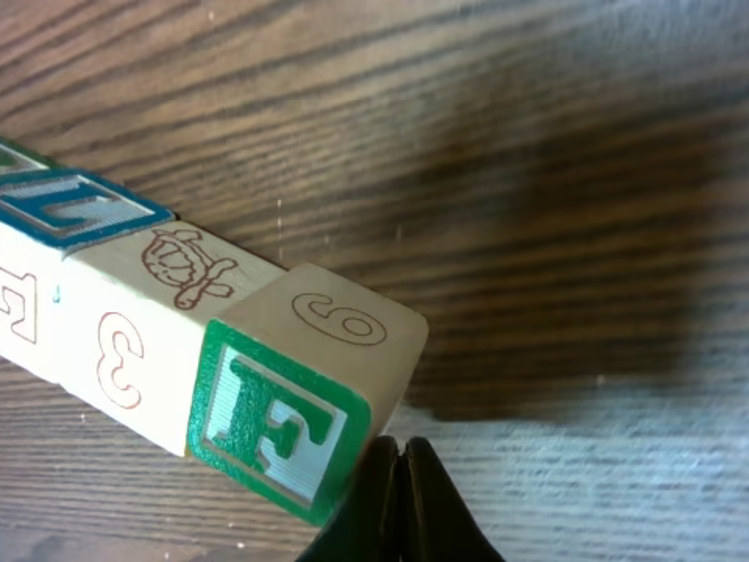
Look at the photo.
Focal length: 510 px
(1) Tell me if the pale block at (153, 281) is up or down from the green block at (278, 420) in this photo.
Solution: up
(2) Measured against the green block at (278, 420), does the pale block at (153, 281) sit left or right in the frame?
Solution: left
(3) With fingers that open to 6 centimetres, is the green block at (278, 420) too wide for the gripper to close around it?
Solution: nope
